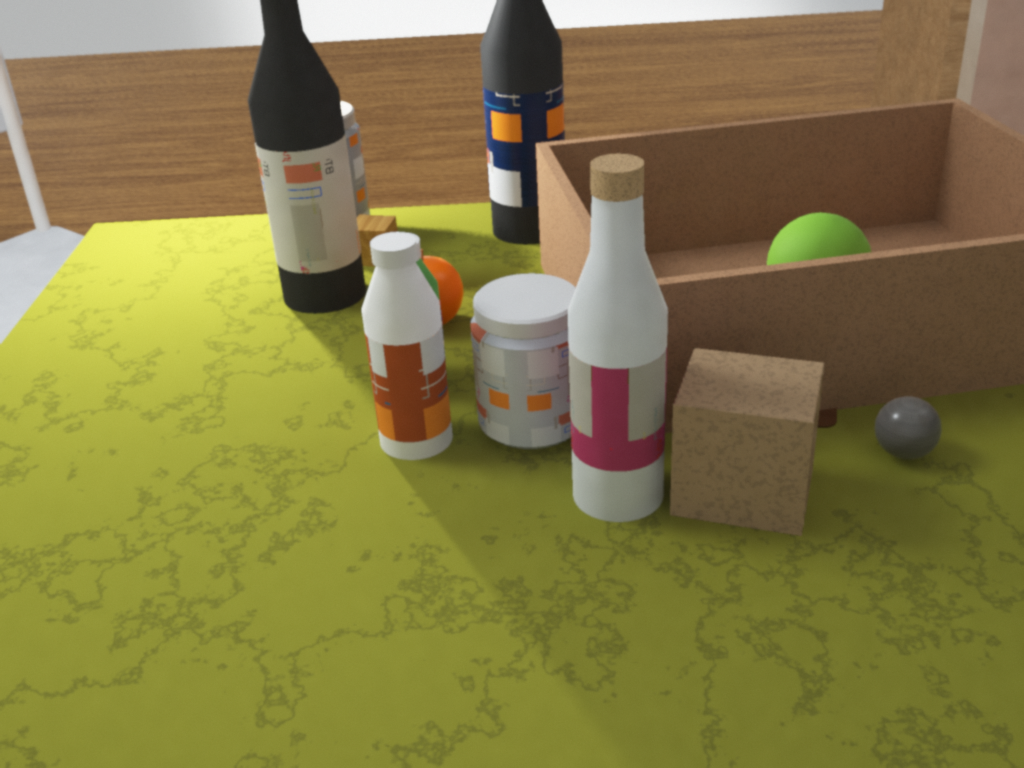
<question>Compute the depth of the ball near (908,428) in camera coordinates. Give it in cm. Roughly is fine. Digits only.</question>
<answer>73</answer>
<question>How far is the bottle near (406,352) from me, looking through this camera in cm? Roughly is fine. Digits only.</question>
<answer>74</answer>
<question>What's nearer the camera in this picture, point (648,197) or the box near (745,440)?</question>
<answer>box near (745,440)</answer>
